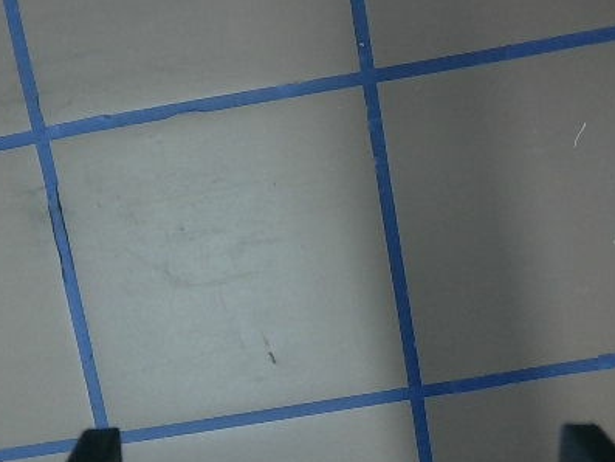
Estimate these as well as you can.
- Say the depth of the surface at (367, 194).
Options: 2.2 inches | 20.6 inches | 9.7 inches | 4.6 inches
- 20.6 inches
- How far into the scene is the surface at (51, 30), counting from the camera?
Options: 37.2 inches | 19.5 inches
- 19.5 inches
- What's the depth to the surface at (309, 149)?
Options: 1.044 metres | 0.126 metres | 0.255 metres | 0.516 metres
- 0.516 metres
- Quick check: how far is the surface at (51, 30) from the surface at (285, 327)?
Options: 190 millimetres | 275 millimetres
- 275 millimetres
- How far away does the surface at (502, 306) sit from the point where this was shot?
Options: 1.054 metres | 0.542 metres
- 0.542 metres
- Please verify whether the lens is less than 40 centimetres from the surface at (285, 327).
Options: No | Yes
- No
